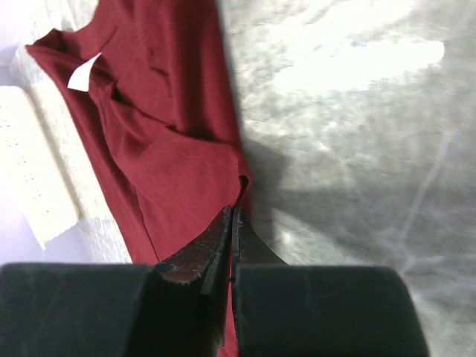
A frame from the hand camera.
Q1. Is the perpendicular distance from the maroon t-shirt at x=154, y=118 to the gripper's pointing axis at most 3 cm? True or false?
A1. false

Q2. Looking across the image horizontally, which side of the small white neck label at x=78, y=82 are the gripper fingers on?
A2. right

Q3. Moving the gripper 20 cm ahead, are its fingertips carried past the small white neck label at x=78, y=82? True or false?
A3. true

